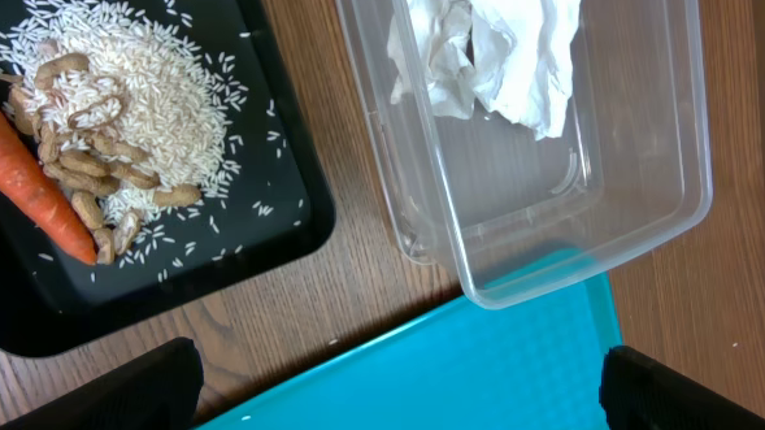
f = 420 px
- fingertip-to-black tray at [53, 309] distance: 25.8 cm.
